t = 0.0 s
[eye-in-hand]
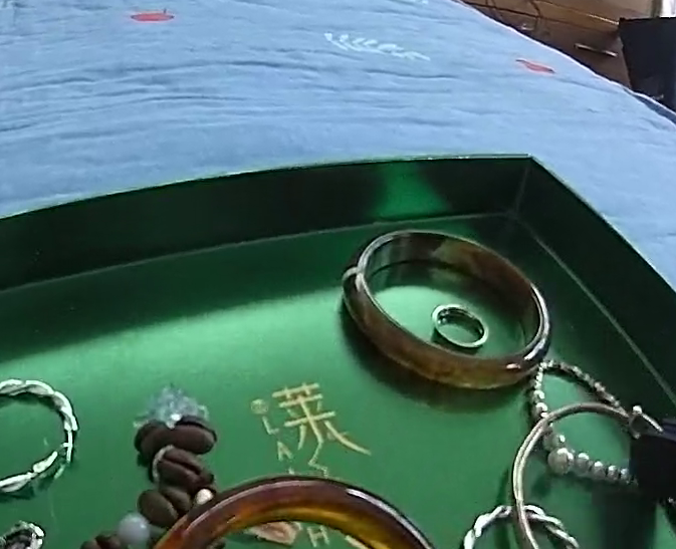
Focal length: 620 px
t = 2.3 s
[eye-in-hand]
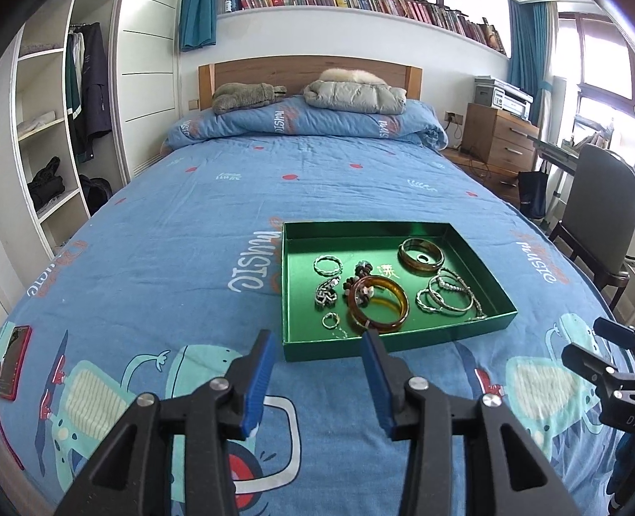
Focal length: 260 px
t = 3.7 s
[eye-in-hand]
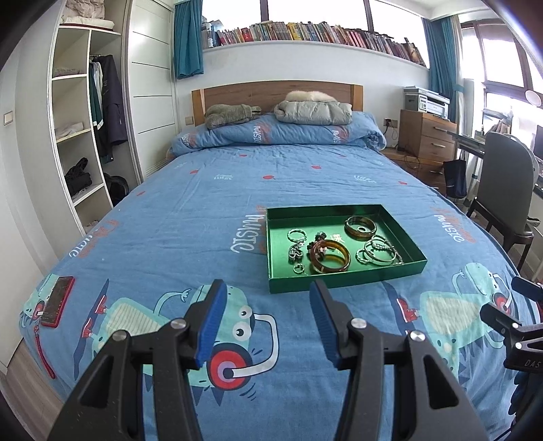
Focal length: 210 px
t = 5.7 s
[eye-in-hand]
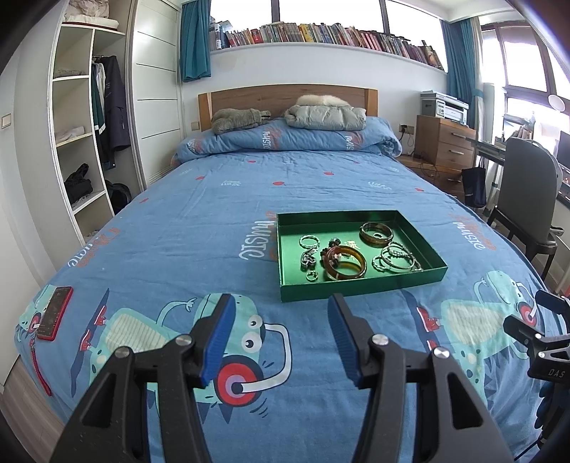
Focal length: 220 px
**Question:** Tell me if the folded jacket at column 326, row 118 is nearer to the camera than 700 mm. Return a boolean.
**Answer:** false

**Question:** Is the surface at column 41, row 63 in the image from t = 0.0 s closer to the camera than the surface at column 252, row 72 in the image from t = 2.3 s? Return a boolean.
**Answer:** true

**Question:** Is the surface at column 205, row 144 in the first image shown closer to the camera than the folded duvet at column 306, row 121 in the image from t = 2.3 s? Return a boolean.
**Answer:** true

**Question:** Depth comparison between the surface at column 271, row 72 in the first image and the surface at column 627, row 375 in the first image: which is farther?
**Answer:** surface at column 271, row 72 in the first image

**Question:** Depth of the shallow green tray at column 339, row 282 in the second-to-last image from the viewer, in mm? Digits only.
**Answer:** 317

